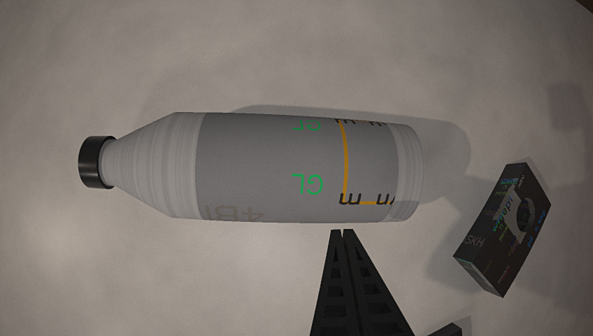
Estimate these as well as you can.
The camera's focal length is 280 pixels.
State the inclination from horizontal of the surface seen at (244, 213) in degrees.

54

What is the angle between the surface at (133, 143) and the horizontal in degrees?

33

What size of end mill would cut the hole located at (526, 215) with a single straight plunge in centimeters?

2.8

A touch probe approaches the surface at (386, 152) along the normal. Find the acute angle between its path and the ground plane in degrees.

75

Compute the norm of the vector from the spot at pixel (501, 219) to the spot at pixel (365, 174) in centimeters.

13.2

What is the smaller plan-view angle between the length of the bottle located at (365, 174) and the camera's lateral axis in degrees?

2

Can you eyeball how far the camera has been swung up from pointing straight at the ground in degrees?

8

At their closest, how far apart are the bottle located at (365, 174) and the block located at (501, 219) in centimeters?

7.3

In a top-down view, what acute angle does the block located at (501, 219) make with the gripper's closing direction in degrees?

48

